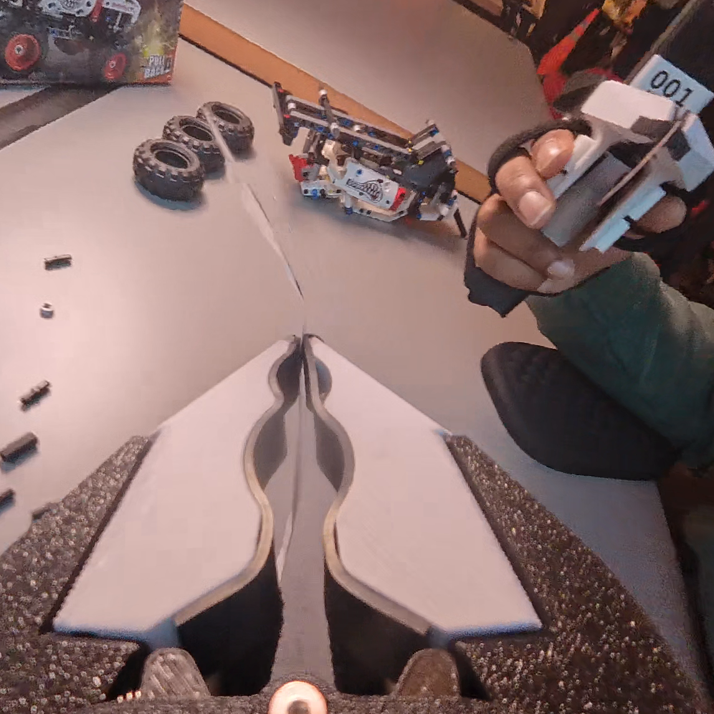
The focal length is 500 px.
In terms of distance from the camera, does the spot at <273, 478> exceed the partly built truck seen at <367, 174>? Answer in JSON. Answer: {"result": false}
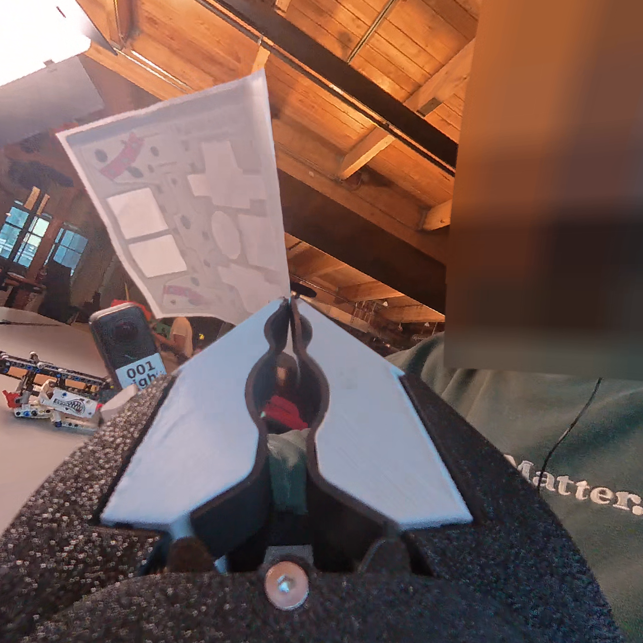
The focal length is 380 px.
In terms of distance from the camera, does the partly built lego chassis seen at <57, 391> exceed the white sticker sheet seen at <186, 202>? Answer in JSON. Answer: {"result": true}
